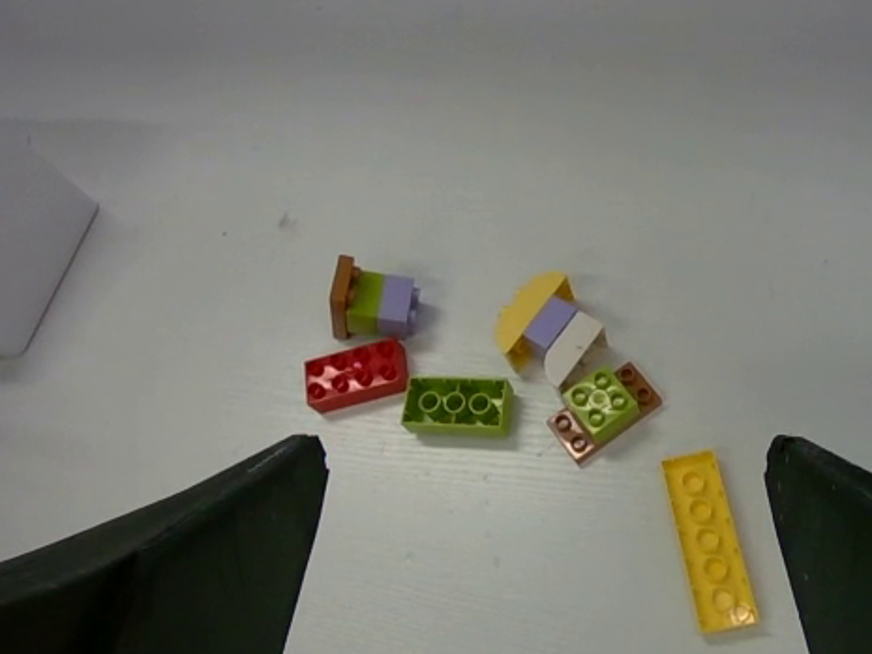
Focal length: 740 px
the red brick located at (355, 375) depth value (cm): 47.0
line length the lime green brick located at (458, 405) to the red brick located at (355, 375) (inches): 2.8
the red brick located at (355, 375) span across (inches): 1.4
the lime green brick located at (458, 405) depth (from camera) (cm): 45.7
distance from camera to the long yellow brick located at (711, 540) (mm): 399
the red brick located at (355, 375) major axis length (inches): 2.6
